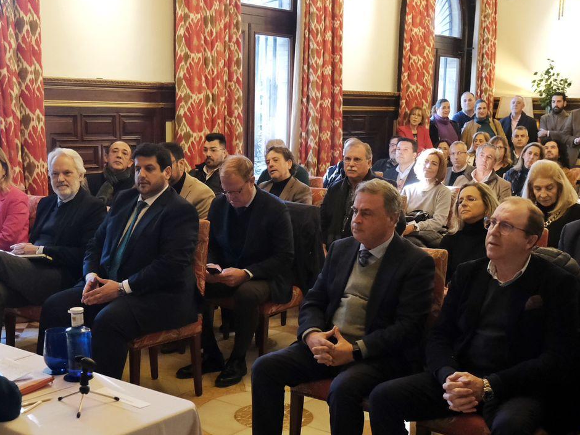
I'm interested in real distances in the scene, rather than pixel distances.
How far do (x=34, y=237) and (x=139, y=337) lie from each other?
1.20 metres

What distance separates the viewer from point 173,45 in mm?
7403

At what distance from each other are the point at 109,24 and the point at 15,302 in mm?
3171

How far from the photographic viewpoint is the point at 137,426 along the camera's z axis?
2007 mm

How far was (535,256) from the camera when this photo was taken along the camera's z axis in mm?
2990

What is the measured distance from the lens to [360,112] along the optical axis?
32.7ft

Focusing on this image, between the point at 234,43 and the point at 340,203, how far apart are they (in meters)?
2.78

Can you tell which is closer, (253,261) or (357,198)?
(357,198)

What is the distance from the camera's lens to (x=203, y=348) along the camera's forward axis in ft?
16.3

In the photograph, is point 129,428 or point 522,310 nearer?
point 129,428

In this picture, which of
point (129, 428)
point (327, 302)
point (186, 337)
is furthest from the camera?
point (186, 337)

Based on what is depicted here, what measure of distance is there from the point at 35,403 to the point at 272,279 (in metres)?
2.56

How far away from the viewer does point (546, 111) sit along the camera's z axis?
1178cm

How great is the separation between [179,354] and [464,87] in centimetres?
819

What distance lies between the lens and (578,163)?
9.85 m

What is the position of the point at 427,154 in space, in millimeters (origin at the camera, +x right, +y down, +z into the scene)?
(914, -415, 5691)

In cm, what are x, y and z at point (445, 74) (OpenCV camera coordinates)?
(218, -198, 1203)

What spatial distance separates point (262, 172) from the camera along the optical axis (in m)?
7.69

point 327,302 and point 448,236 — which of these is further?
point 448,236

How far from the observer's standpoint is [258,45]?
8665mm

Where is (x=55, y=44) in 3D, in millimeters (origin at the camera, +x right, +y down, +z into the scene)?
(-1786, -1315, 6418)

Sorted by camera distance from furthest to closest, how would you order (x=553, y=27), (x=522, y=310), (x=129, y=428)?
(x=553, y=27), (x=522, y=310), (x=129, y=428)

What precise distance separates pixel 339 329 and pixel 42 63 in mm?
3934
